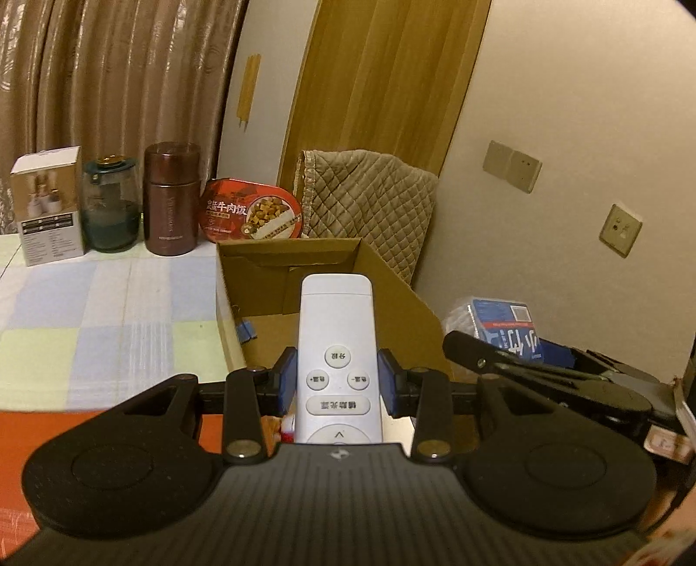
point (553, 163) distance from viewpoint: 622 mm
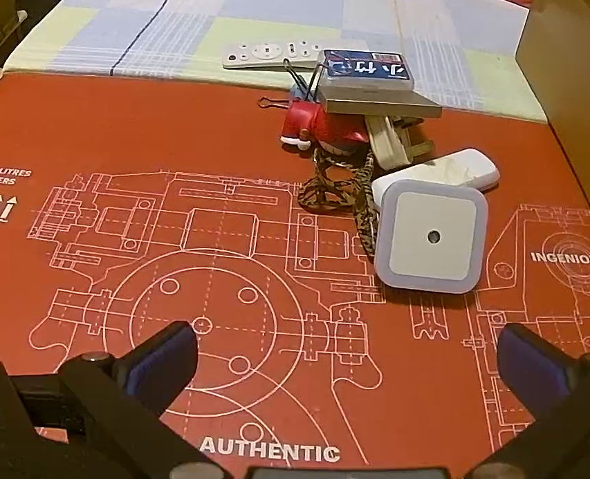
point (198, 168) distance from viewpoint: 379 mm
